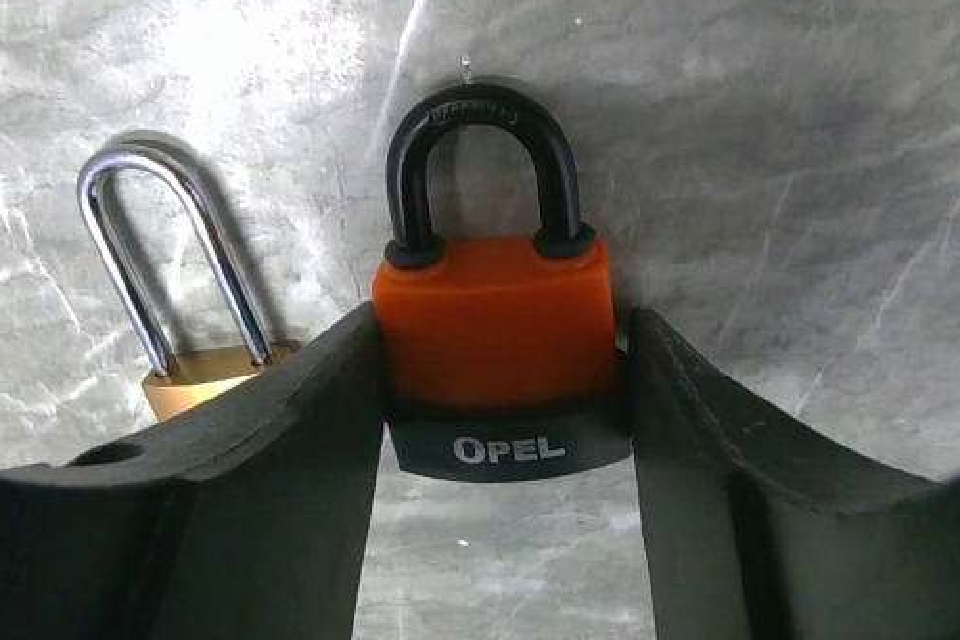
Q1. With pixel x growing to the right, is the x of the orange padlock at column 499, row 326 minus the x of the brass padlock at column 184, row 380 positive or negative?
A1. positive

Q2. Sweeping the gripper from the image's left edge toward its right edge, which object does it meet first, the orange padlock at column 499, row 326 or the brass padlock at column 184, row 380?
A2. the brass padlock

